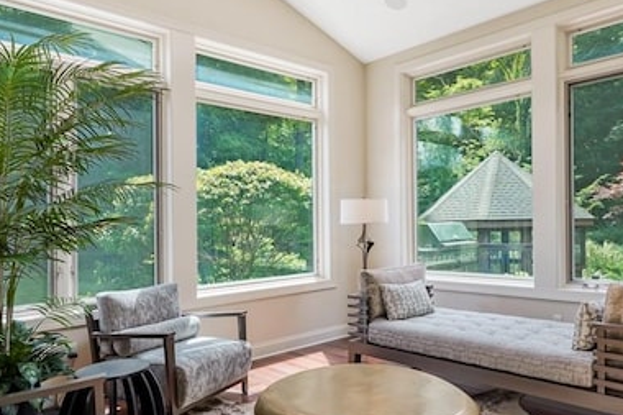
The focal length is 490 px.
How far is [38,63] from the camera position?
2.73m

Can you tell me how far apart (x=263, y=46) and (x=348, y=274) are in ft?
8.19

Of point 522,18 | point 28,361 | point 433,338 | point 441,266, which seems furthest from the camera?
point 441,266

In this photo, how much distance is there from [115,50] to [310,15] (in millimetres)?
1944

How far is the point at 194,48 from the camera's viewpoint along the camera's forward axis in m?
4.37

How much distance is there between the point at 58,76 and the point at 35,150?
0.49m

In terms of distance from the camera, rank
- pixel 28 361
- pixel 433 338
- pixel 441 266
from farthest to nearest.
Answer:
pixel 441 266 > pixel 433 338 > pixel 28 361

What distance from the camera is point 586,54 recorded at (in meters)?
3.87

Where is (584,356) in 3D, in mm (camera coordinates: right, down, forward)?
(1556, 851, 2614)

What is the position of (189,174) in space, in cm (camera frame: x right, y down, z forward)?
(-100, -27, 432)

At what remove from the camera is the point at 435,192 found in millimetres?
5101

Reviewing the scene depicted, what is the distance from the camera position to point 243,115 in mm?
4811

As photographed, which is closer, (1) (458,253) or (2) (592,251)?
(2) (592,251)

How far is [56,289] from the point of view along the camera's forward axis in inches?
148

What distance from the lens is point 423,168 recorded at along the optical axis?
5.22 metres

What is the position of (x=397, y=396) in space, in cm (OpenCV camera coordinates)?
(42, 91, 231)

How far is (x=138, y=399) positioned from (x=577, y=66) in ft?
13.0

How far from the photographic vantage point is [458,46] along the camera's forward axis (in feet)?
15.4

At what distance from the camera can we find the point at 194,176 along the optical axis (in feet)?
14.3

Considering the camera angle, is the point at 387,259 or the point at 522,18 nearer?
the point at 522,18

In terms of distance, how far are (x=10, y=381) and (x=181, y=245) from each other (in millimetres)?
1821

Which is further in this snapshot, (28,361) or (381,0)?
(381,0)

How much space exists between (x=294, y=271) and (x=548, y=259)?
250 cm
